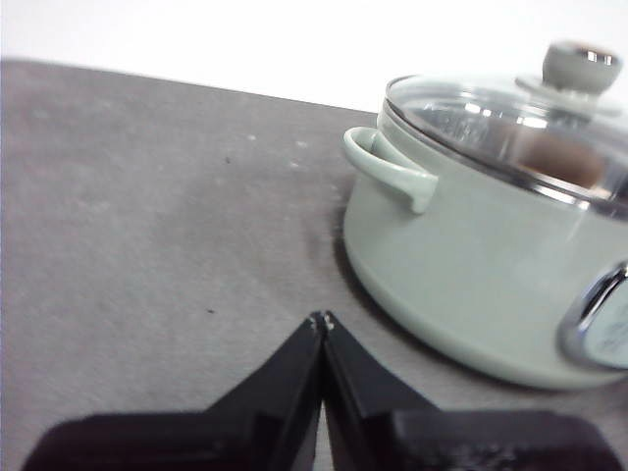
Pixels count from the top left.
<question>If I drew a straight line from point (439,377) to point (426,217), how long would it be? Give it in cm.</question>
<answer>approximately 10.7 centimetres</answer>
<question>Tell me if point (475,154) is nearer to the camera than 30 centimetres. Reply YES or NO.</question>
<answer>YES</answer>
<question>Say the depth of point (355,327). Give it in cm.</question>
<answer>approximately 31.3 centimetres</answer>
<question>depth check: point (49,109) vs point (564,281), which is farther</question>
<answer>point (49,109)</answer>
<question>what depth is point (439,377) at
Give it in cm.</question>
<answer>approximately 28.9 centimetres</answer>
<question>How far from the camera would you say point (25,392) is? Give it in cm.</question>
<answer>approximately 22.5 centimetres</answer>
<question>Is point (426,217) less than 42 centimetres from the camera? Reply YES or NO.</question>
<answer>YES</answer>
